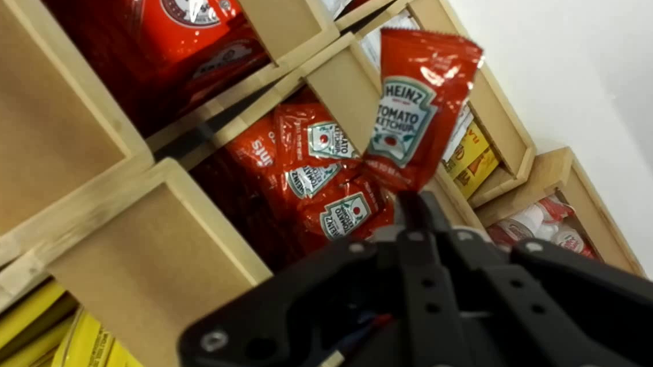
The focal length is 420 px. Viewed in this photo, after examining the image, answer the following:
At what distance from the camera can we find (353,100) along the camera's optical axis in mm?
232

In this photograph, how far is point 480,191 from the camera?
0.342 meters

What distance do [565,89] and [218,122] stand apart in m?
0.256

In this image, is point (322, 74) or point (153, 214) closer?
point (153, 214)

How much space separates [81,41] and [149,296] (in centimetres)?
14.1

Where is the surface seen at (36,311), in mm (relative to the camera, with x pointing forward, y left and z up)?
(164, 110, -49)

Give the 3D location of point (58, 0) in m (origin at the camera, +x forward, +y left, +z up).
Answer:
(0.208, 0.130, 0.089)

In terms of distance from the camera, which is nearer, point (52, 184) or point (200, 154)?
point (52, 184)

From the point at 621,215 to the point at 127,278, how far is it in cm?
37.2

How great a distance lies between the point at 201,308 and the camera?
0.502 ft

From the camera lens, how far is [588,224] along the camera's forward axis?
1.083ft

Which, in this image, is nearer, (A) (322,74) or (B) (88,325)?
(B) (88,325)

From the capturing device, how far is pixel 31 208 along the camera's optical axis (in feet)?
0.424

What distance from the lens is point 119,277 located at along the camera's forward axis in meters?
0.141

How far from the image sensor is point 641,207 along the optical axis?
333mm

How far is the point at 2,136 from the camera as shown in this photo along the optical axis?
0.127m

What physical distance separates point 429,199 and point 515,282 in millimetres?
64

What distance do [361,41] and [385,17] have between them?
2.9 cm

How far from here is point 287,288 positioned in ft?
0.339

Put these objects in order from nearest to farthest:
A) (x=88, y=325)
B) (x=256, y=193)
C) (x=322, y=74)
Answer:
(x=88, y=325) → (x=322, y=74) → (x=256, y=193)

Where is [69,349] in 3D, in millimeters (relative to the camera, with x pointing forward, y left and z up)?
(182, 109, -70)

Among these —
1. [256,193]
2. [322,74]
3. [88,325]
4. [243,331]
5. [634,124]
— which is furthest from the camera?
[634,124]

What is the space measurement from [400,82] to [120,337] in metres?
0.122
